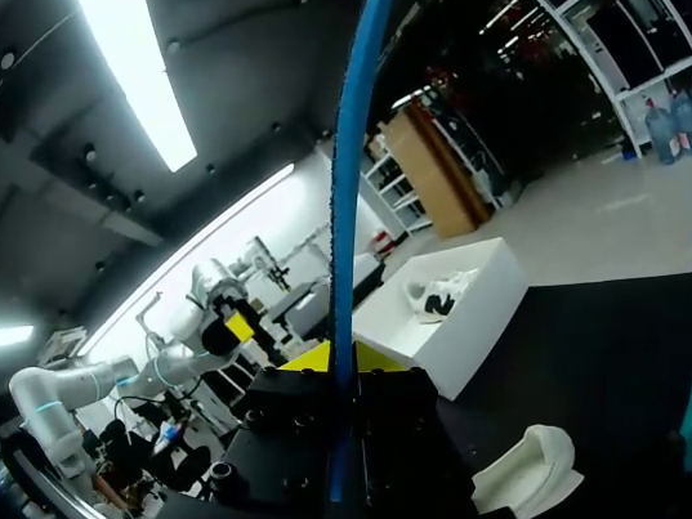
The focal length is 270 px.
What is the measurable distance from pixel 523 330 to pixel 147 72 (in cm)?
191.8

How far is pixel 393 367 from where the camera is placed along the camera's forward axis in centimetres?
9.4

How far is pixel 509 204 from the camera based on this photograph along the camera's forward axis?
2.883 meters

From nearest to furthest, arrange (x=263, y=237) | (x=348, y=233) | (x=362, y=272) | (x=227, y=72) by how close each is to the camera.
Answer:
(x=348, y=233)
(x=362, y=272)
(x=227, y=72)
(x=263, y=237)

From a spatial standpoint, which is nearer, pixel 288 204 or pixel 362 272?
pixel 362 272

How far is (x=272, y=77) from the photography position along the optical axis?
10.397ft

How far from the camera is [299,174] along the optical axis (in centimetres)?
502.2

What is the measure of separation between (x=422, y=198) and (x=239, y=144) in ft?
10.643

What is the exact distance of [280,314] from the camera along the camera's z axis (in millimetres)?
2872

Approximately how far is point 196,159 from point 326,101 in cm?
245.7

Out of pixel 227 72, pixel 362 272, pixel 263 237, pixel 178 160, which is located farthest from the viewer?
pixel 263 237

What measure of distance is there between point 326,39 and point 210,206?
3.460 metres

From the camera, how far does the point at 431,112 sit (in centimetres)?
287.4

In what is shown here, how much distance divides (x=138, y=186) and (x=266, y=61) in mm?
2446

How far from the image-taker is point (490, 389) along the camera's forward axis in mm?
378

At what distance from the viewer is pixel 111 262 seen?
3.695 meters

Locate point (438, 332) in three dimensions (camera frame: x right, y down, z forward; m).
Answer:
(0.148, 0.119, 0.410)

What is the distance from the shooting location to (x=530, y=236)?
204.4 cm

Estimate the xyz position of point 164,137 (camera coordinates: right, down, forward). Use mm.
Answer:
(-1364, -897, 1558)

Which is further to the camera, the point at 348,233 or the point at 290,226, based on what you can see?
the point at 290,226

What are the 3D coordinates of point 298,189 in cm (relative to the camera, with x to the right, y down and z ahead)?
(-90.2, -130.9, 498.1)

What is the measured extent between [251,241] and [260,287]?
2.862 meters
